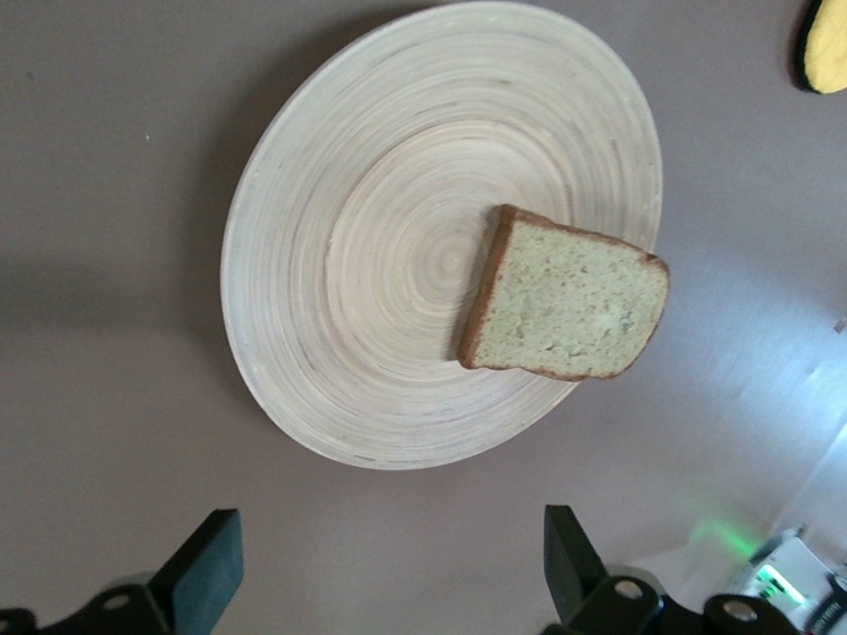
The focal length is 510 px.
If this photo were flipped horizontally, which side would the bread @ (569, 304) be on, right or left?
Left
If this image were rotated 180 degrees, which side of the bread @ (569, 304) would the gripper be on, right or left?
Right
